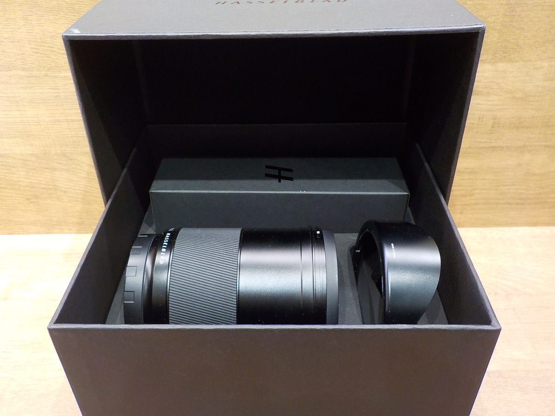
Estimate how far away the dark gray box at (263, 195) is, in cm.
41.5
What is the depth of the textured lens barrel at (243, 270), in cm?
29.9
